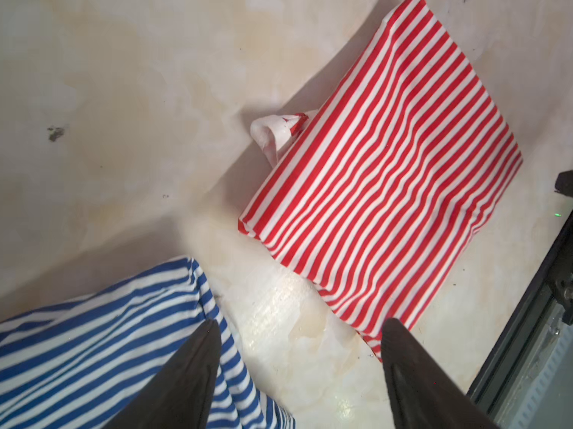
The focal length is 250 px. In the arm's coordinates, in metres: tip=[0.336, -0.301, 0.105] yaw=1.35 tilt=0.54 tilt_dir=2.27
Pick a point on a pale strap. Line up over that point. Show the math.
Pale strap: pixel (268, 132)
Spot straight below the gripper: (250, 265)
Gap right in the image ≈ 0.011 m
Gap up in the image ≈ 0.087 m
Image right, in the arm's axes = (cos(yaw), sin(yaw)) = (cos(1.35), sin(1.35)) = (0.219, 0.976)
Image up, in the arm's axes = (-sin(yaw), cos(yaw)) = (-0.976, 0.219)
Move = gap right × image right + gap up × image up = 0.011 × (0.219, 0.976) + 0.087 × (-0.976, 0.219) = (-0.083, 0.030) m
Goal = tip + move = (0.336, -0.301) + (-0.083, 0.030) = (0.253, -0.271) m
Length of the move = √((-0.083)² + 0.030²) = 0.088 m
Lined up to begin with (within 0.02 m)? 0.088 ≥ 0.02, so no
